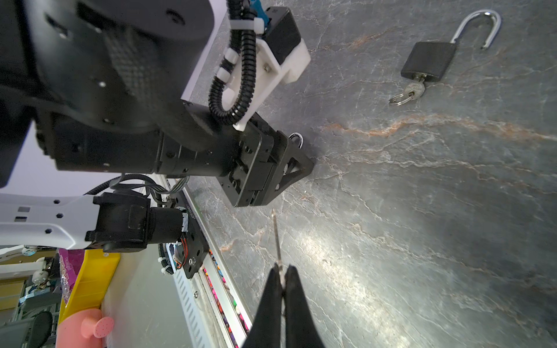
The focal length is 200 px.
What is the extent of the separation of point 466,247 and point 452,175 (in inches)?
1.98

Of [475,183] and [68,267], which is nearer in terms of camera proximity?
[475,183]

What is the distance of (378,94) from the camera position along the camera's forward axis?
0.206 m

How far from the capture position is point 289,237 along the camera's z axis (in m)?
0.240

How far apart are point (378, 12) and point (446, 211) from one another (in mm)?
213

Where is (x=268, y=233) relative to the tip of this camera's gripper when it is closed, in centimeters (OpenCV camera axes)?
(-1.7, 3.2, 16.8)

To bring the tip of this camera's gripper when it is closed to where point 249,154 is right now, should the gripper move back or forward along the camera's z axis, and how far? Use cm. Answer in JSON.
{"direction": "forward", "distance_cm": 6.3}

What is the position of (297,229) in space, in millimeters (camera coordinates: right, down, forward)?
(19, 69, 235)

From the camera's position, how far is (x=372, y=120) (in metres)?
0.205

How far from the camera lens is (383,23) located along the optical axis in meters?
0.219

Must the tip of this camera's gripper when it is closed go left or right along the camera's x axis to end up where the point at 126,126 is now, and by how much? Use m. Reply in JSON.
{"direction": "left", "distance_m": 0.072}

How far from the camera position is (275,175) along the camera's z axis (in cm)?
17.5

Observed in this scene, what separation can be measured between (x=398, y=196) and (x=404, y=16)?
178 millimetres

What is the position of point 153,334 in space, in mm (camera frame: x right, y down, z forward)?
(-260, 317, 395)

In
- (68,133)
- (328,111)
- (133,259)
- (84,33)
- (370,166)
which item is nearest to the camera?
(84,33)

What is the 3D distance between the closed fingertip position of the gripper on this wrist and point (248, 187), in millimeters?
83

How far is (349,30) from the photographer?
0.245 meters

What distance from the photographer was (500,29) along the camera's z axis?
6.09 inches

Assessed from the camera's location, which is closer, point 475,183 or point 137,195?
point 475,183

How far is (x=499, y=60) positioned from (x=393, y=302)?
0.654ft

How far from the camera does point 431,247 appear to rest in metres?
0.155

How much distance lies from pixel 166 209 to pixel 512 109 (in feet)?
1.502

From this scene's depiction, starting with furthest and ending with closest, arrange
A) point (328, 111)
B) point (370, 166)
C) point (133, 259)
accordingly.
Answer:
1. point (133, 259)
2. point (328, 111)
3. point (370, 166)

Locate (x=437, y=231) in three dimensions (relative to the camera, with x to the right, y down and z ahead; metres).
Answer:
(0.123, 0.047, 0.155)

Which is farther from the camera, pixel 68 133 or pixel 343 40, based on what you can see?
pixel 343 40

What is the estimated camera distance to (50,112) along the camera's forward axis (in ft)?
0.295

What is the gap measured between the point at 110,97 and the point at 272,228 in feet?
0.706
